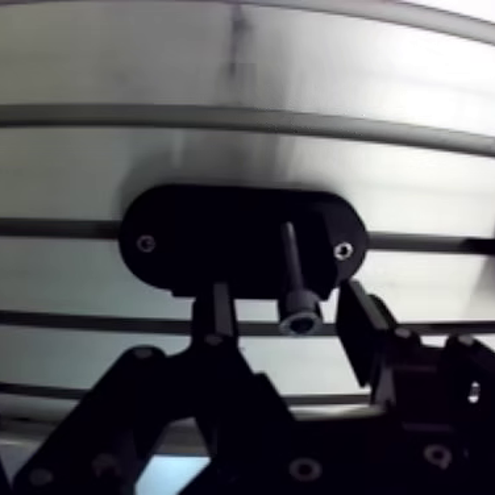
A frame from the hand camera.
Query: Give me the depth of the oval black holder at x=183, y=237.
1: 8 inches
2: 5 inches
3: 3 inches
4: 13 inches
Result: 1
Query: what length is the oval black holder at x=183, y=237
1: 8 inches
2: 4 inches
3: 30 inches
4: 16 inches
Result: 2
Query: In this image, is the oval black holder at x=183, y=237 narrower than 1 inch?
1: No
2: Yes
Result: 1
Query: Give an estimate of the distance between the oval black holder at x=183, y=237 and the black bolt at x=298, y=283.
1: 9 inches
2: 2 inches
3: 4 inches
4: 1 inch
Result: 2
